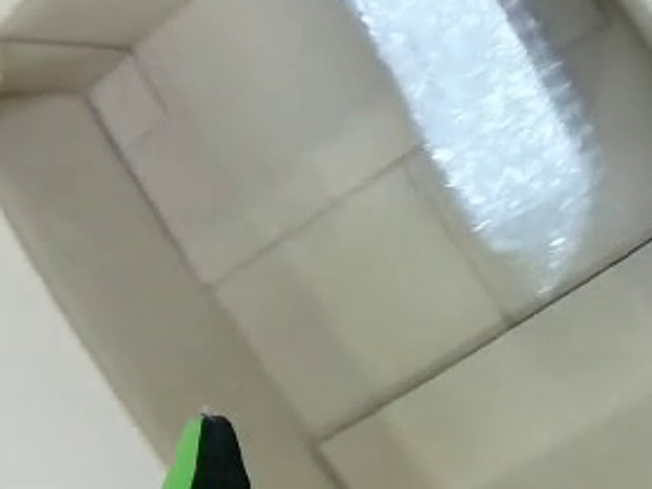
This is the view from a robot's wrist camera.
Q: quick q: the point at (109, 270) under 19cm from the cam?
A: no
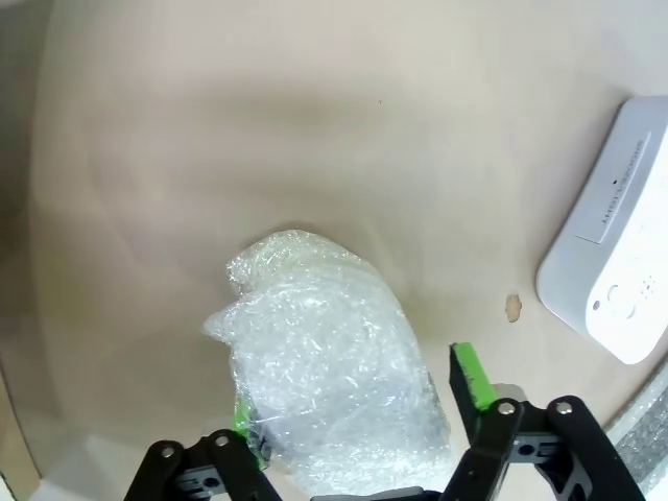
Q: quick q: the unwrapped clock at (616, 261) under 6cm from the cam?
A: no
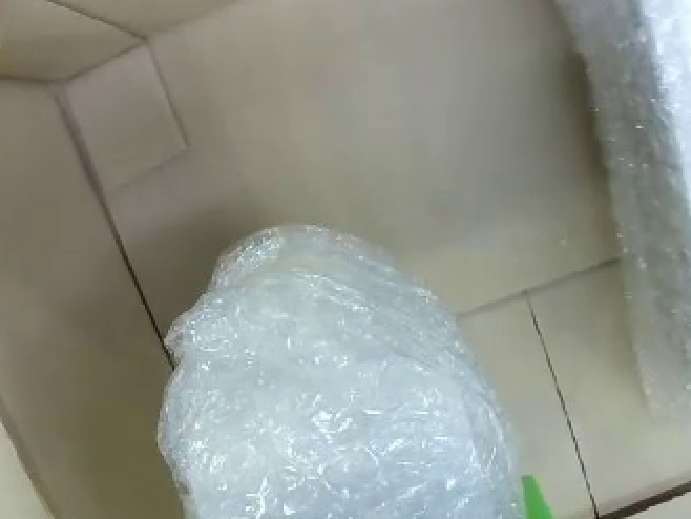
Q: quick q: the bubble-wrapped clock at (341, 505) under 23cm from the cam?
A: yes
